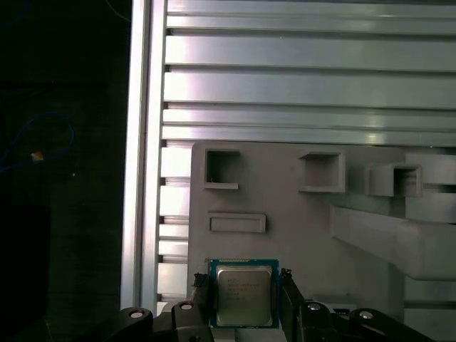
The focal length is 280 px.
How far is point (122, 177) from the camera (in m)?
1.173
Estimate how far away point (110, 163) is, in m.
1.175
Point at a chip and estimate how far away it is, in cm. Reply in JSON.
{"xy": [247, 297], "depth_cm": 14.1}
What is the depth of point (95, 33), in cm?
119.5
